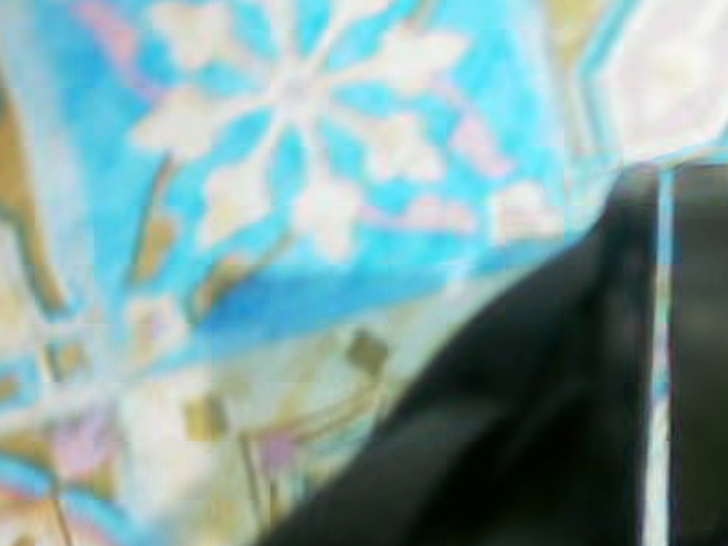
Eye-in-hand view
Query: What's the depth to the spot at [561, 171]?
Options: 0.198 meters | 0.105 meters
Result: 0.198 meters
Query: What's the depth of the spot at [78, 464] in this frame?
Options: 0.441 meters | 0.217 meters | 0.107 meters
Result: 0.217 meters
Query: Give me the depth of the spot at [329, 175].
Options: 0.452 meters | 0.306 meters | 0.207 meters | 0.667 meters
Result: 0.207 meters
Query: How far from the camera would you say the spot at [289, 370] is?
Options: 0.375 meters | 0.675 meters | 0.209 meters | 1.215 meters
Result: 0.209 meters
Query: dist the spot at [289, 370] to the spot at [78, 464]?
Options: 0.108 meters | 0.027 meters | 0.043 meters | 0.068 meters
Result: 0.043 meters
